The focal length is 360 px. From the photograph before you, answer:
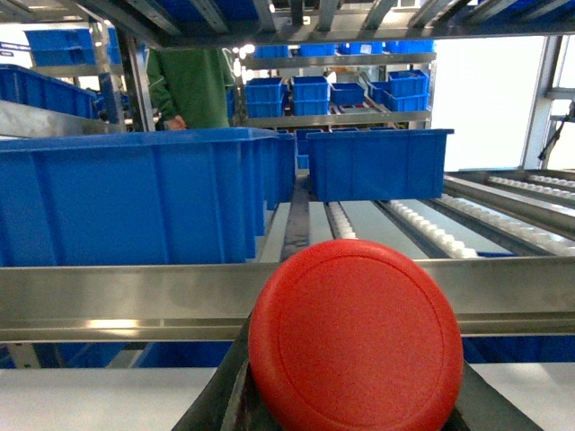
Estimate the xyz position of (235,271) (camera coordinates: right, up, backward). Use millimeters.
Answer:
(-66, -52, -404)

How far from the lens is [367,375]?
6.2 cm

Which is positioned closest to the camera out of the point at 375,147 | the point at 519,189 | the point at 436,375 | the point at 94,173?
the point at 436,375

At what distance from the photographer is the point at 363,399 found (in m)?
0.06

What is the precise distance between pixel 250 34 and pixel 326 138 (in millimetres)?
446

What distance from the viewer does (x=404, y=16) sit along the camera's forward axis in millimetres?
1001

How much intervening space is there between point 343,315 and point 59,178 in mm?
437

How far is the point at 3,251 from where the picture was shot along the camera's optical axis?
43.2 cm

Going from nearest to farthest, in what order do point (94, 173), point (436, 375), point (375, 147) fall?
point (436, 375) < point (94, 173) < point (375, 147)

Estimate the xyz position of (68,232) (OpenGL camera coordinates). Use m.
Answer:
(-0.265, -0.008, -0.421)

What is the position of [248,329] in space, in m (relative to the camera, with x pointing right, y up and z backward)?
(-0.010, -0.022, -0.075)

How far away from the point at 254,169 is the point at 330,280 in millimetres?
453

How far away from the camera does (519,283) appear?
422mm

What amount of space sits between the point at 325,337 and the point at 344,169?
856 millimetres

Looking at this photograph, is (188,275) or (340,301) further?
(188,275)

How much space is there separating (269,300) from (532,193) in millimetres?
1196

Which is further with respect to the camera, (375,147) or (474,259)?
(375,147)

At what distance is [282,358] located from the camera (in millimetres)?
63

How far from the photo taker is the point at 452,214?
83.1cm

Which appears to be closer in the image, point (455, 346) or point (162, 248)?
point (455, 346)

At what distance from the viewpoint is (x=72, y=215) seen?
414 mm

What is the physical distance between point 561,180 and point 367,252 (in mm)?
1341

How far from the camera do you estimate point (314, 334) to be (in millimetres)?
64
